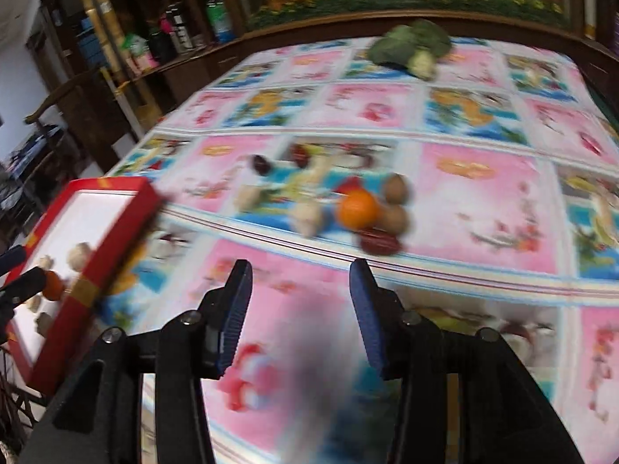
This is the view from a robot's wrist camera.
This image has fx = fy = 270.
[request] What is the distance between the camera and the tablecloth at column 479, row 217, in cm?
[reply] About 17.1 cm.
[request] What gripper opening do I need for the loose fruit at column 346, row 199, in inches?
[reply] About 1.2 in.
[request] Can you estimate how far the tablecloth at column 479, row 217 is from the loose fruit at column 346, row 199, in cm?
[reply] About 10.4 cm.
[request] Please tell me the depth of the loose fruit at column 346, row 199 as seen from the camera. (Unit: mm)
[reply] About 183 mm.
